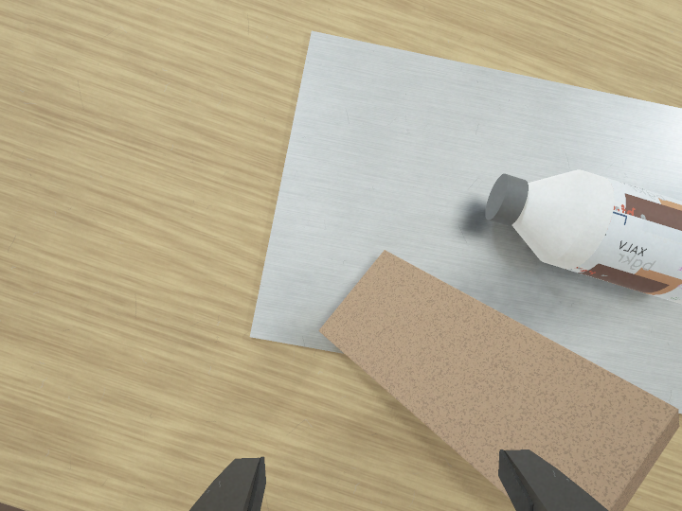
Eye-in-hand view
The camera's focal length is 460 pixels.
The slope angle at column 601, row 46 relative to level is 0°.
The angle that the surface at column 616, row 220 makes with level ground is 6°.
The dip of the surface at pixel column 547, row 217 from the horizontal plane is 40°.
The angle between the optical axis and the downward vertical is 7°.
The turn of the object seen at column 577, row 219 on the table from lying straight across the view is 16°.
